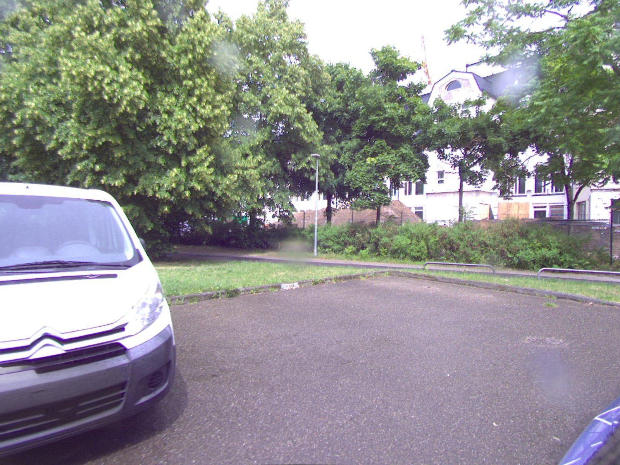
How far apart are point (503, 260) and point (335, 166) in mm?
9874

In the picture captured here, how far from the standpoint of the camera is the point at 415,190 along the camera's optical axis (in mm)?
56466

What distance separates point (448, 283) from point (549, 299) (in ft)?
8.33

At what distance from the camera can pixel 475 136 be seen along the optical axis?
1701cm

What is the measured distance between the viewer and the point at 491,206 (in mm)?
48053

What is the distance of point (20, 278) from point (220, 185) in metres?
10.6

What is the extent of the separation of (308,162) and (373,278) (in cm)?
1143

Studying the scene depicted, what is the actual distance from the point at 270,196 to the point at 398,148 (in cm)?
654

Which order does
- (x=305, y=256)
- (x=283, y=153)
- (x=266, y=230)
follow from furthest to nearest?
(x=283, y=153) > (x=266, y=230) > (x=305, y=256)

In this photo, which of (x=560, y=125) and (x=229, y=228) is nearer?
(x=560, y=125)

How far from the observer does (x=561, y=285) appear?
359 inches

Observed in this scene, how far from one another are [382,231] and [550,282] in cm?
806

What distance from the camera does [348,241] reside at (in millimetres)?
18532

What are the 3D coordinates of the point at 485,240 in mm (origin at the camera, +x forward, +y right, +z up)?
(15482, 6934, -315)

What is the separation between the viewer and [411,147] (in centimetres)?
1793

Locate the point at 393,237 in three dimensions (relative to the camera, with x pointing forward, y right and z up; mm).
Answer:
(17359, 3753, -218)

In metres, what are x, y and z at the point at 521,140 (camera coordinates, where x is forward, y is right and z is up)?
(15.55, 8.42, 3.55)

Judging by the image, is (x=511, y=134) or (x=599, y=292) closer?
(x=599, y=292)

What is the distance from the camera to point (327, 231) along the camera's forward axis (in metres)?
19.3

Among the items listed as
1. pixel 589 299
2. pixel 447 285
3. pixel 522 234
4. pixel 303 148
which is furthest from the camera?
pixel 303 148

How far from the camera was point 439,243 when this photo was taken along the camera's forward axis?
53.6ft

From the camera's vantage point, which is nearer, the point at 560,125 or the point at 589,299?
the point at 589,299

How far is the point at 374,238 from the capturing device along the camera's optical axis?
57.8ft
